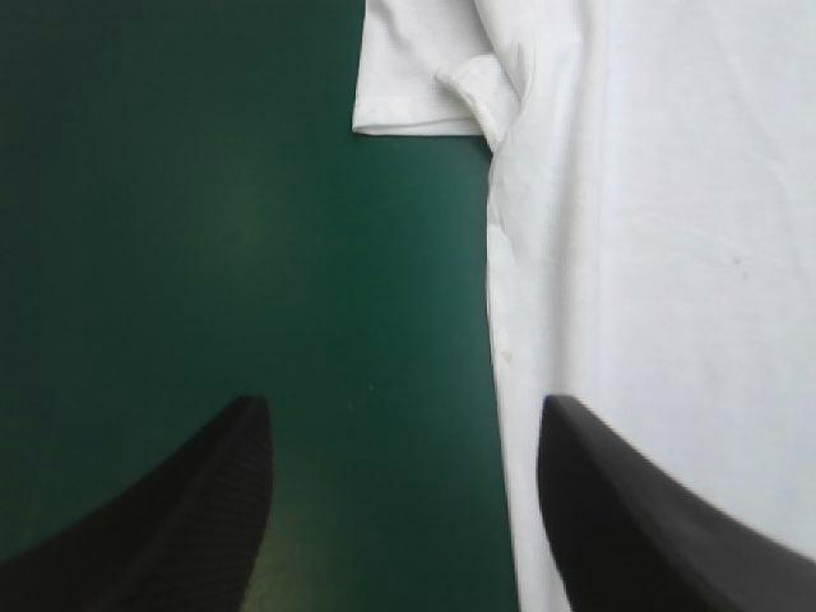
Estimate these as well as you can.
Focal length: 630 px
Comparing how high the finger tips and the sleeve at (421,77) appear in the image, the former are lower.
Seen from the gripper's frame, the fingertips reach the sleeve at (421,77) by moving 0.011 meters to the right, 0.050 meters up and 0.266 meters forward.
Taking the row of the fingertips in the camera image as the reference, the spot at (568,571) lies below it.
